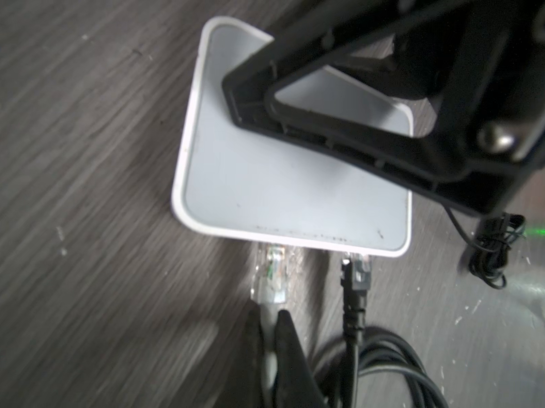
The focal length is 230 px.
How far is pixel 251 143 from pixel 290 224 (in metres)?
0.032

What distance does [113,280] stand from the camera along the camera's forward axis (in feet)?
0.255

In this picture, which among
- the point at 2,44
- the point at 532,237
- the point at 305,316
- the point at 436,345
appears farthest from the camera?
the point at 532,237

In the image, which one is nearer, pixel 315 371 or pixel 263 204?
pixel 263 204

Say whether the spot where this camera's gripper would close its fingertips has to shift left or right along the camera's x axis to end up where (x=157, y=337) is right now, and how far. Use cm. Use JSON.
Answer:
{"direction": "left", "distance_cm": 3.8}

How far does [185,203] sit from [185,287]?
3.7 cm

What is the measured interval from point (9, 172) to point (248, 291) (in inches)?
3.47

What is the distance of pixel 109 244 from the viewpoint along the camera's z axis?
0.077 m

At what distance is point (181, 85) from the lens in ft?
0.291

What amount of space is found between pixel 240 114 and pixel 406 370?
5.98 inches

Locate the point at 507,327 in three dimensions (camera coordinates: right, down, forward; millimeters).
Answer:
(198, 98, 203)

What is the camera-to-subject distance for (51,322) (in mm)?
70

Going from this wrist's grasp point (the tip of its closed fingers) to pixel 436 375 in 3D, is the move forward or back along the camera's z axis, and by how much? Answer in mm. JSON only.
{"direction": "forward", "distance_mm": 60}

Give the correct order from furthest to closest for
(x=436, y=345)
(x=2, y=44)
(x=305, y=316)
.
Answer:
(x=436, y=345) → (x=305, y=316) → (x=2, y=44)

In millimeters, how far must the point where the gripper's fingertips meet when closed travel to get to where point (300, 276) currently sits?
27

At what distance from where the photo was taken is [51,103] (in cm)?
7.1

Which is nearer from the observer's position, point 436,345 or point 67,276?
point 67,276

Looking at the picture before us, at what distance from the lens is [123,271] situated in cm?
7.9

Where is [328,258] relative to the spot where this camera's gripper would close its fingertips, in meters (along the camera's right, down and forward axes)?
(0.032, -0.021, 0.023)

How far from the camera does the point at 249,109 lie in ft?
0.246

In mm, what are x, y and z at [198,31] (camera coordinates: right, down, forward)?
(-31, -67, 92)

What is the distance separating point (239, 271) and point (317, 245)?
0.034 metres

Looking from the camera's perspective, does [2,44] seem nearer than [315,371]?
Yes

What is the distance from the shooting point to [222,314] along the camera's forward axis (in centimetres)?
9.4

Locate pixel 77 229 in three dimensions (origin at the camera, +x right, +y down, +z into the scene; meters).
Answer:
(-0.064, 0.008, 0.073)

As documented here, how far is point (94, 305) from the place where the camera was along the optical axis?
2.96 inches
